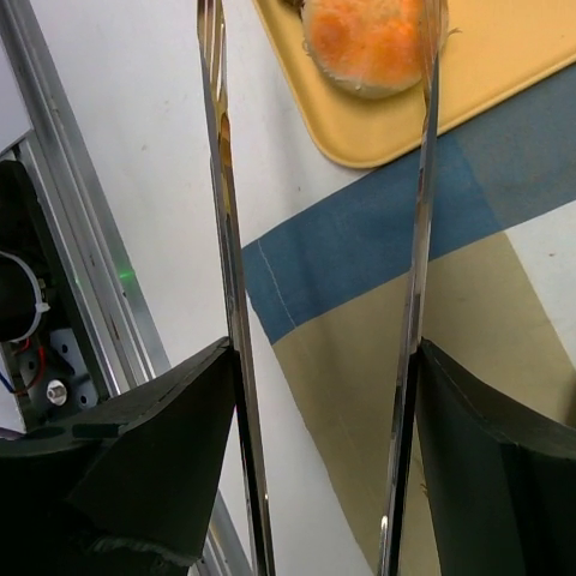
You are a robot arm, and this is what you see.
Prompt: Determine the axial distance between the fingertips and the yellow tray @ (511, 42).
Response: 15.8 cm

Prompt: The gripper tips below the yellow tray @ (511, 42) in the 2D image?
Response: yes

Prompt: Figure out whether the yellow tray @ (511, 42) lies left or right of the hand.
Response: right

